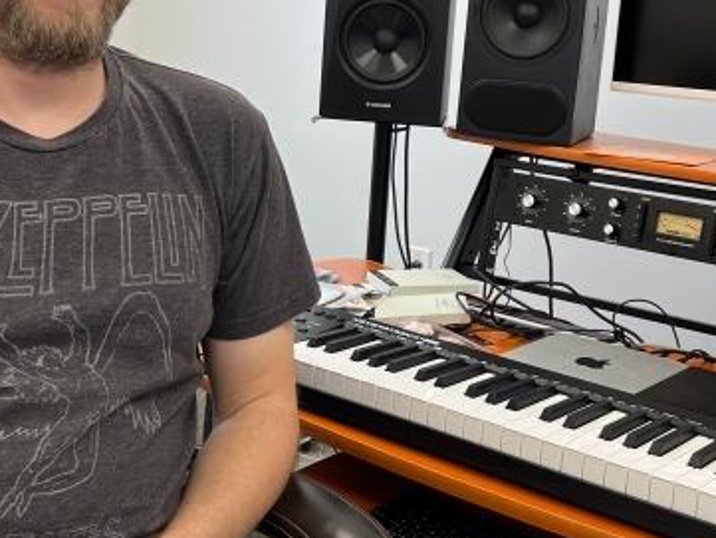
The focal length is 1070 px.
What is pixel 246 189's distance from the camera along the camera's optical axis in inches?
49.1

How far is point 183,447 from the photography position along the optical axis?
1.20m

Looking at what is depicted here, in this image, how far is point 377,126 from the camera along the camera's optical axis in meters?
2.07

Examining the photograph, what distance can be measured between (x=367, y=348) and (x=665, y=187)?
503 mm

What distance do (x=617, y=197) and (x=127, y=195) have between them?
786 millimetres

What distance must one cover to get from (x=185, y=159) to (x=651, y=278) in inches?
62.9

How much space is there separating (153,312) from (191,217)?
0.12 metres

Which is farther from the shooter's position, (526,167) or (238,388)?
(526,167)

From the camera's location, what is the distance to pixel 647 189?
1589mm

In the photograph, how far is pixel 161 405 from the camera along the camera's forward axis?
3.80 ft

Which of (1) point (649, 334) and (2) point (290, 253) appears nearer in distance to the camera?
(2) point (290, 253)

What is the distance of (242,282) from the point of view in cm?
125

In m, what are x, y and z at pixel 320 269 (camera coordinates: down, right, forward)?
(0.00, -0.07, 2.04)

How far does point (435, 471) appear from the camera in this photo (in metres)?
1.33

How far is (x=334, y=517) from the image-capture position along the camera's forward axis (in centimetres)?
115

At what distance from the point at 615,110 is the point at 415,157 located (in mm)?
593

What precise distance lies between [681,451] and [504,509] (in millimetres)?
210

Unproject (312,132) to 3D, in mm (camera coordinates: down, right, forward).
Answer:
(-408, -135, 3162)

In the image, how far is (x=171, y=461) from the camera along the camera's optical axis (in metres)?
1.17

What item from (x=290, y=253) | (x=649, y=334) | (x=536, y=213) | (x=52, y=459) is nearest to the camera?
(x=52, y=459)

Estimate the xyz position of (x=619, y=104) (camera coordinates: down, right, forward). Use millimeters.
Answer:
(-392, 623, 2517)

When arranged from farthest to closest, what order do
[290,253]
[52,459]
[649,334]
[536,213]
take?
[649,334]
[536,213]
[290,253]
[52,459]

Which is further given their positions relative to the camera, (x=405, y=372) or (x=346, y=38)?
(x=346, y=38)
